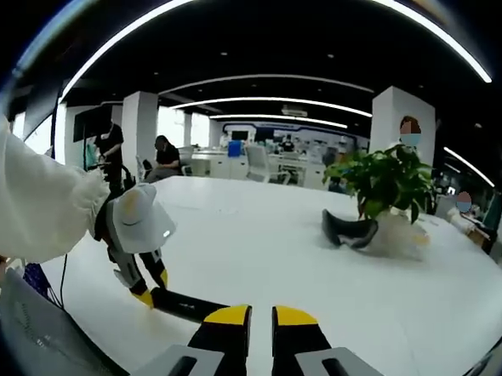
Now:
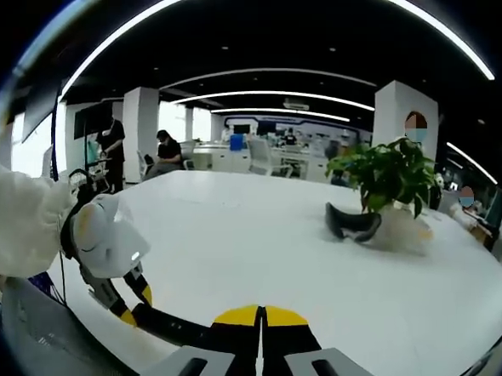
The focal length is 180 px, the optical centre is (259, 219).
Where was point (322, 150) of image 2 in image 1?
[319, 157]
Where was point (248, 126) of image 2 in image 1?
[246, 132]
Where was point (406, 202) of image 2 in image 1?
[402, 209]
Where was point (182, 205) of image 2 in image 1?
[180, 211]
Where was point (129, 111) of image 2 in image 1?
[128, 116]
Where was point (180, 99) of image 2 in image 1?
[179, 105]
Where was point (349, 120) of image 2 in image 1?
[346, 126]
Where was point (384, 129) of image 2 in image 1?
[381, 135]
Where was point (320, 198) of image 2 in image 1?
[317, 205]
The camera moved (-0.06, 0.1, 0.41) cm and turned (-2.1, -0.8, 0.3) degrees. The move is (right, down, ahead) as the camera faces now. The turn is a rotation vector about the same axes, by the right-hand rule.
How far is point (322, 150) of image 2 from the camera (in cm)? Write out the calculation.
Match in image 1: (319, 157)
Lens distortion: too large to triangulate
Depth by eye ≈ 303.6 cm
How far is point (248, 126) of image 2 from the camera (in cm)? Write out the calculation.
Match in image 1: (246, 132)
Lens distortion: too large to triangulate
Depth by eye ≈ 452.8 cm
